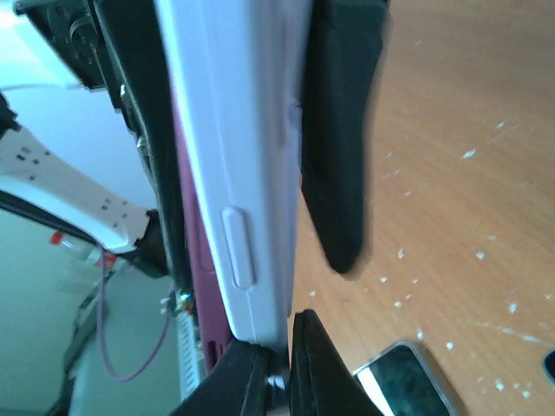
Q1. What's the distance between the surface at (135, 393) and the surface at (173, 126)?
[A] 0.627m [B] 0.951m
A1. [A] 0.627m

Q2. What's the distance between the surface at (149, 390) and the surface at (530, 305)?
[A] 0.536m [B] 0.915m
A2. [A] 0.536m

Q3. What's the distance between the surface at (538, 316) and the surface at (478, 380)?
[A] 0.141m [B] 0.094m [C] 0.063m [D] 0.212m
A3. [C] 0.063m

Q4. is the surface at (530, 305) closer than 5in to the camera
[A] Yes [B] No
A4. [B] No

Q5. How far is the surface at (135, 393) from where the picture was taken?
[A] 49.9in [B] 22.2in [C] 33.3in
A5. [B] 22.2in

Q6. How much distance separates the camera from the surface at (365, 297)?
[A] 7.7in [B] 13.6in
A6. [B] 13.6in

